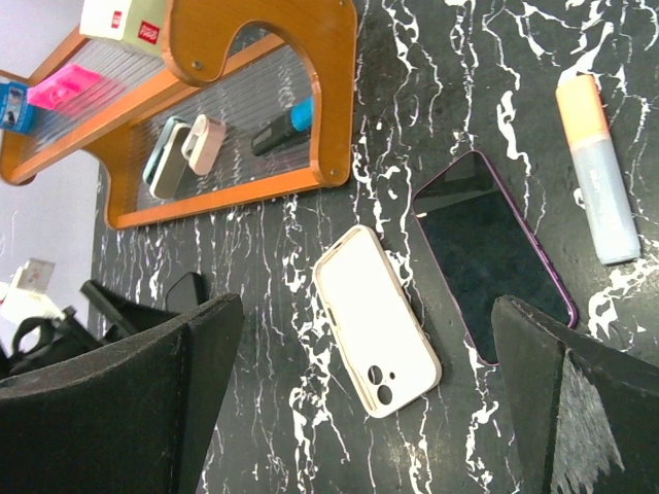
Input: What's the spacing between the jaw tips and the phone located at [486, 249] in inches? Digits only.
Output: 7.1
